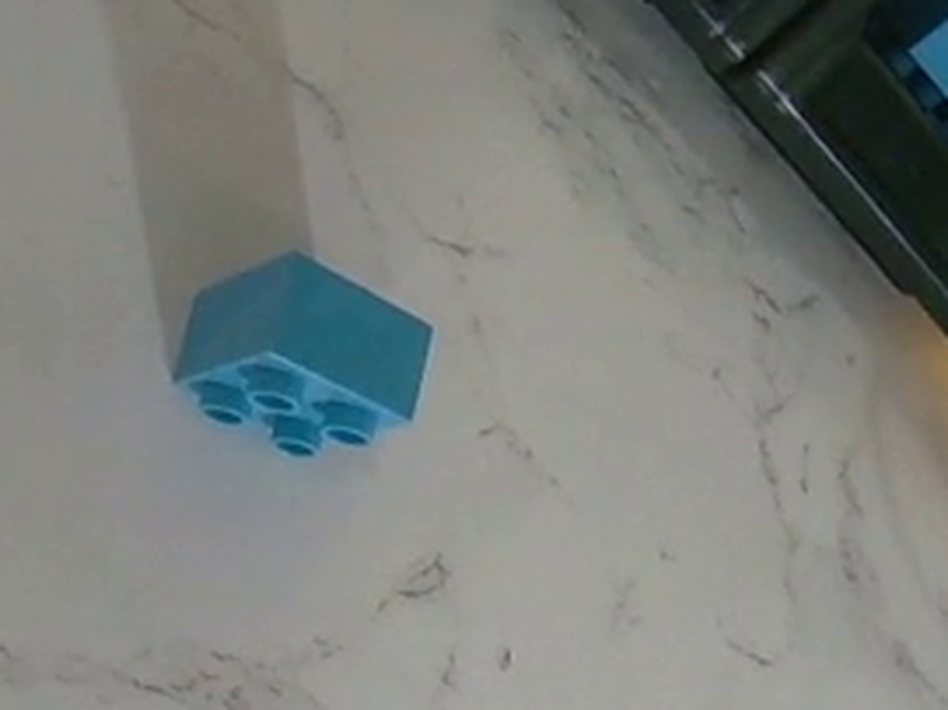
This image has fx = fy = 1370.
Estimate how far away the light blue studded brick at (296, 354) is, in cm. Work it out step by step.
Physical size ≈ 4.3 cm
Opposite edges: (193, 308), (413, 407)
Size in pixels = √((413 - 193)² + (407 - 308)²) = 241 px
Distance = focal length × physical size / size in pixels = 1370 × 4.3 / 241 = 24.4 cm
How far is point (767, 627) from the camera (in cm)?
34.1
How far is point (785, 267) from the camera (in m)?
0.36
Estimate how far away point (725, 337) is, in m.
0.34
